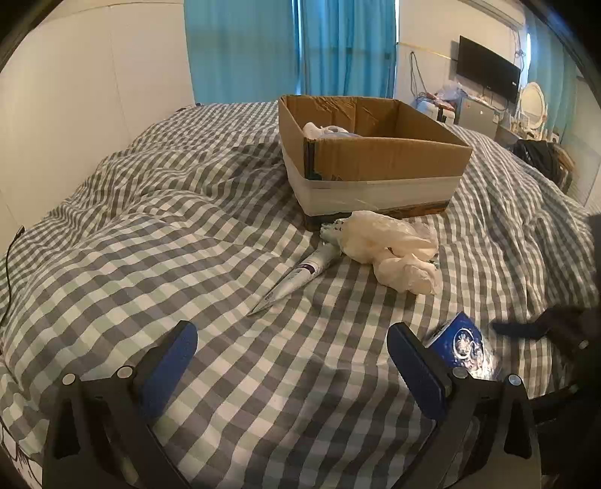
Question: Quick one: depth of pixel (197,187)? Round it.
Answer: ~29 centimetres

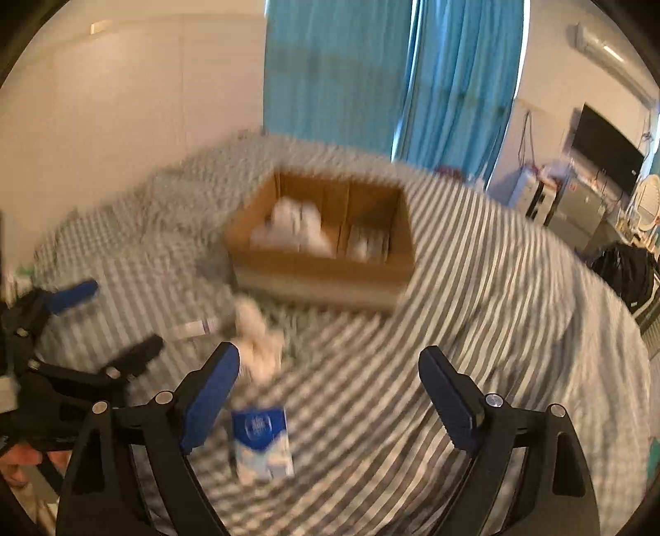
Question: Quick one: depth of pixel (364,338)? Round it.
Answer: ~32 centimetres

